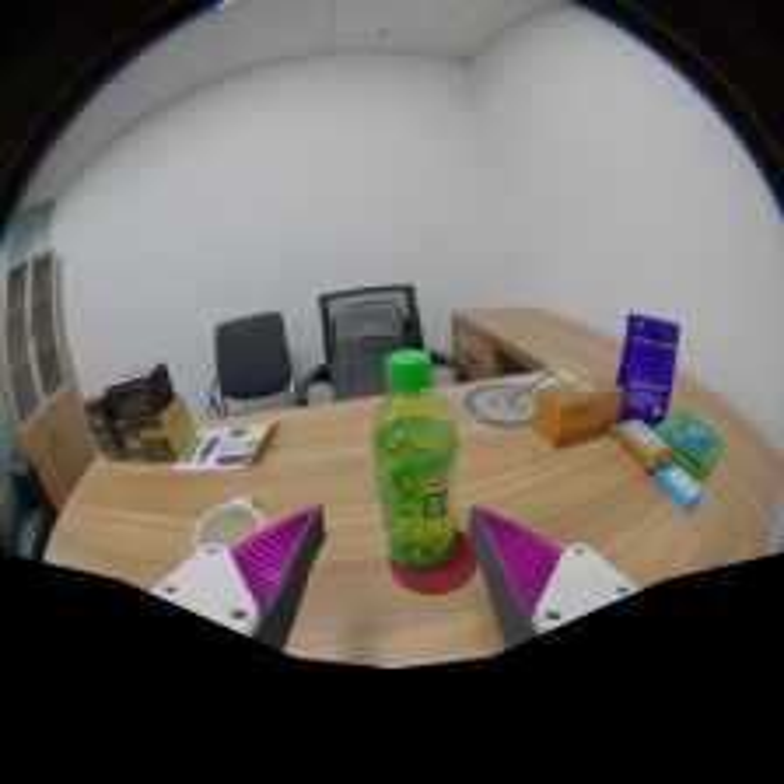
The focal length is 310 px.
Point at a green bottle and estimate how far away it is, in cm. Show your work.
Position in the image: (418, 463)
Opposite edges: (376, 460), (453, 460)
Size in pixels = 453 - 376 = 77 px
Physical size ≈ 5.2 cm
Distance = focal length × physical size / size in pixels = 310 × 5.2 / 77 = 20.9 cm
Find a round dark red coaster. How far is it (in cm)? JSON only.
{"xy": [435, 579], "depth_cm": 24.4}
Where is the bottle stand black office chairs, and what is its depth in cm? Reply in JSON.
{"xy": [365, 341], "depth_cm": 115.7}
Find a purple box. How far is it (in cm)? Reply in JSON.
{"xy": [649, 362], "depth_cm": 38.3}
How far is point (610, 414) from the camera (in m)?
0.396
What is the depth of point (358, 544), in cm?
29.3
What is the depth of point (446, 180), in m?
1.384
